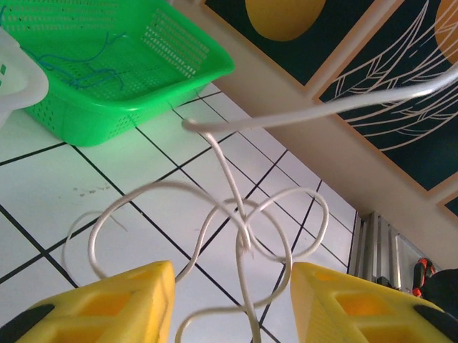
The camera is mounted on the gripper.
Tell me how to nudge the arm so it's aiming right at the white basket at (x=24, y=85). No need to be exact. Shift it 16 centimetres to the left and 4 centimetres up.
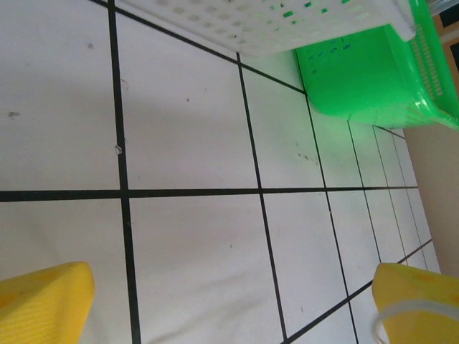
Tell me how to nudge the arm so it's aiming right at the white basket at (x=254, y=28). No need to be exact. Shift it 1 centimetre to the right and 8 centimetres up.
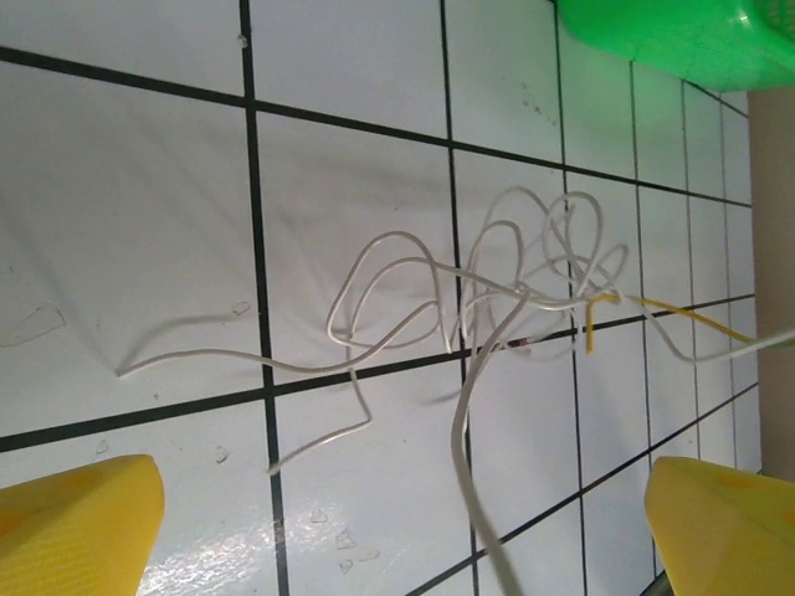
Tell me how to nudge the arm so it's aiming right at the green basket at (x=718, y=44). No need to be exact. Shift it 19 centimetres to the right and 8 centimetres up.
